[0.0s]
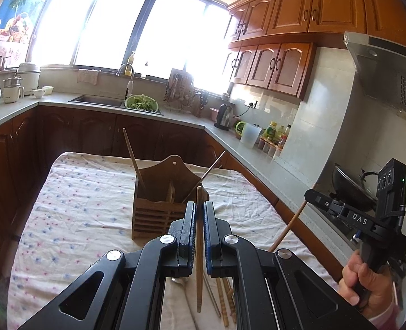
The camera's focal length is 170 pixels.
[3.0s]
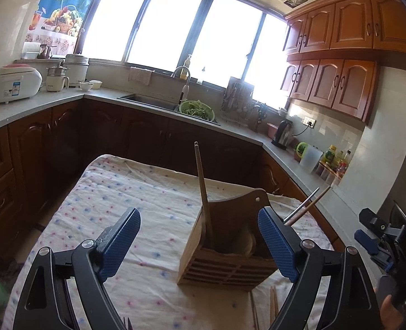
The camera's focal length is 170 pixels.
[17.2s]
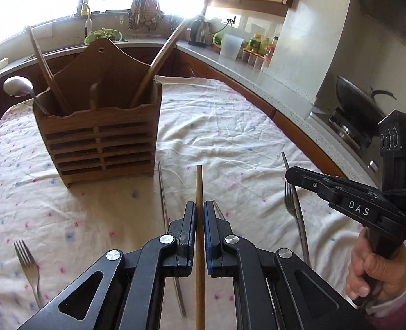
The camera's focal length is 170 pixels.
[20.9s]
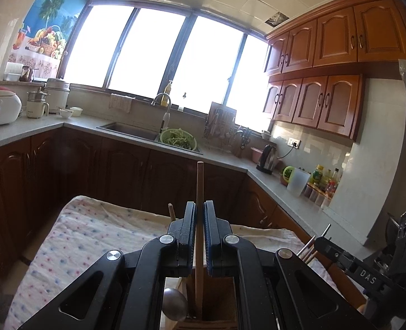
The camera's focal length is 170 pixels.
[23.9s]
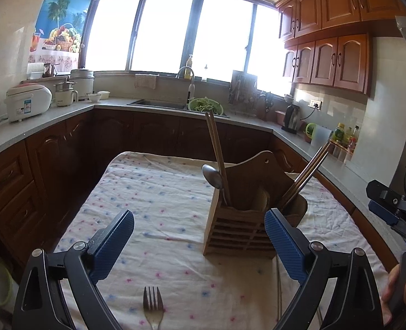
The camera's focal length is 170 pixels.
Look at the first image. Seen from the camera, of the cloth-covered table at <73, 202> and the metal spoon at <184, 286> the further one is the cloth-covered table.
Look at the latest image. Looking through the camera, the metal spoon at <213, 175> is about 20.1 cm away.
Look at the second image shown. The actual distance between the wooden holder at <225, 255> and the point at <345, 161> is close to 124.2 cm.
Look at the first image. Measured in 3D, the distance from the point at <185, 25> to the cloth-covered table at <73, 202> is 207.9 cm.
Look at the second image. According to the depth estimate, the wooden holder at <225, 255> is 19.9 cm from the camera.
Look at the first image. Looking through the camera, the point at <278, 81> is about 105.6 cm away.
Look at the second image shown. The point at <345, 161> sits 92.8 cm from the camera.
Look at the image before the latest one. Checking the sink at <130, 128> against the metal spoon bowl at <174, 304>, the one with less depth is the metal spoon bowl.
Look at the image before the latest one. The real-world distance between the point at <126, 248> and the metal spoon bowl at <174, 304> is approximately 26.5 cm.
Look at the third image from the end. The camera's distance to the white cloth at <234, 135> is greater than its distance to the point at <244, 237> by 16.4 cm.
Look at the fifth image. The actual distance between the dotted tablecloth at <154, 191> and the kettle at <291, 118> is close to 129.3 cm.
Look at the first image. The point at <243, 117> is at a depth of 182.5 cm.
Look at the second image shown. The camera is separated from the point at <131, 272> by 22.7 cm.
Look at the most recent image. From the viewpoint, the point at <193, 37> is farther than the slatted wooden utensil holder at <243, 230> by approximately 127.4 cm.
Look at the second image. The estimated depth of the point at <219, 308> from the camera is 21.5 cm.
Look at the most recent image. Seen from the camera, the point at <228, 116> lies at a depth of 136.0 cm.
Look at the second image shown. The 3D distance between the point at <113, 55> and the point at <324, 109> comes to 224.9 cm.
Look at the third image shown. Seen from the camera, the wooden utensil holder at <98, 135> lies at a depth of 16.6 cm.
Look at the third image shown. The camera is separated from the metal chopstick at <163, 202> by 22.5 cm.
